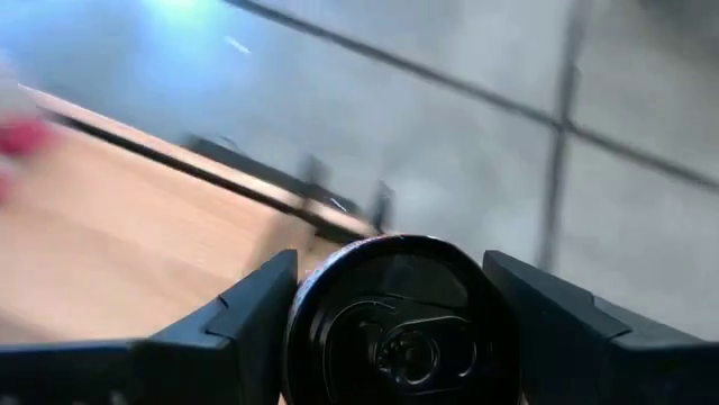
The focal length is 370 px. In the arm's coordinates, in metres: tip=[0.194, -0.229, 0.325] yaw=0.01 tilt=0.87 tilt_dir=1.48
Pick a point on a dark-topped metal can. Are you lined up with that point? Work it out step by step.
Dark-topped metal can: pixel (401, 321)
Going straight down, the gripper lands at: (403, 264)
Gap right in the image ~ -0.005 m
Gap up in the image ~ -0.020 m
Image right, in the arm's axes = (cos(yaw), sin(yaw)) = (cos(0.01), sin(0.01)) = (1.000, 0.010)
Image up, in the arm's axes = (-sin(yaw), cos(yaw)) = (-0.010, 1.000)
Move = gap right * image right + gap up * image up = -0.005 * (1.000, 0.010) + (-0.020) * (-0.010, 1.000) = (-0.005, -0.020) m
Goal = tip + move = (0.194, -0.229) + (-0.005, -0.020) = (0.189, -0.249) m
Length of the move = sqrt((-0.005)**2 + (-0.020)**2) = 0.021 m
Lined up (within 0.02 m)? 0.021 >= 0.02, so no
